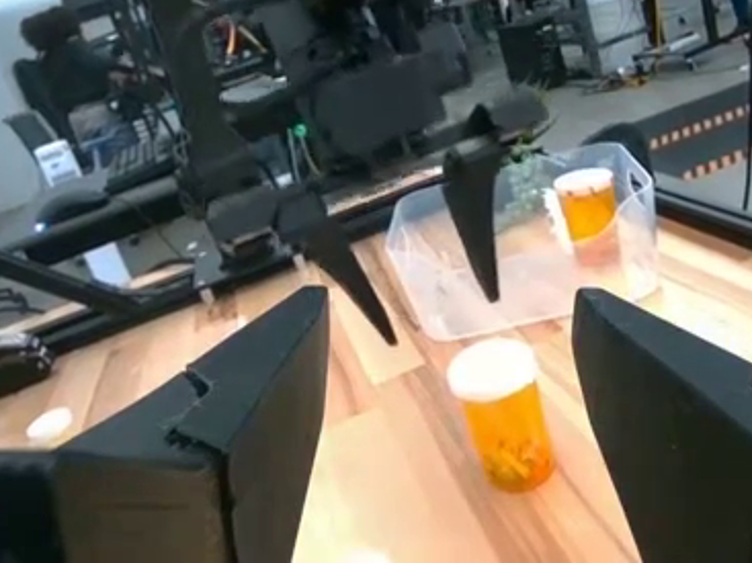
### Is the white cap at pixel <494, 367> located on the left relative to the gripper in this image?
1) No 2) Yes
1

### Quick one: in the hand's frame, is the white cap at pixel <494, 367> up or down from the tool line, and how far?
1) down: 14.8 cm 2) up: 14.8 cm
1

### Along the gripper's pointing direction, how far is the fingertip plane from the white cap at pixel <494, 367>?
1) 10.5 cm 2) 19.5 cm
2

